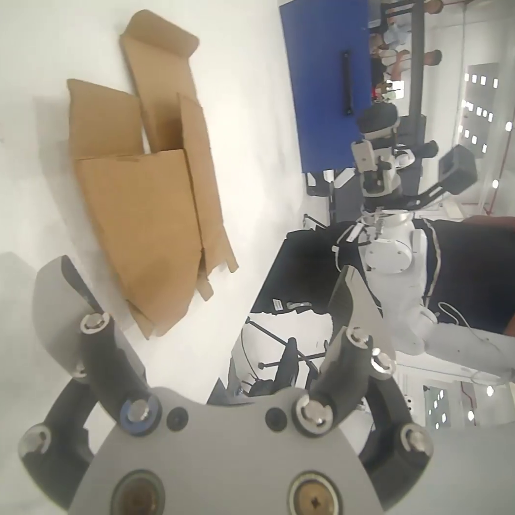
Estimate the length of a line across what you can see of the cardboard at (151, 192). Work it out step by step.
Physical size ≈ 21.7 cm
Edge pixels: (123, 33), (174, 323)
Size in pixels = √((174 − 123)² + (323 − 33)²) = 294 px
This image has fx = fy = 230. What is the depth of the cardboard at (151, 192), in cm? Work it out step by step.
Distance from the camera = focal length × physical size / size in pixels = 230 × 21.7 / 294 = 17.0 cm
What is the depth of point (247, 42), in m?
0.311
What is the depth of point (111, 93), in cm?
13.2
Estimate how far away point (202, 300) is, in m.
0.251
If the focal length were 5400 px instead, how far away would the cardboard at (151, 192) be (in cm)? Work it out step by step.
Distance from the camera = focal length × physical size / size in pixels = 5400 × 21.7 / 294 = 398.6 cm
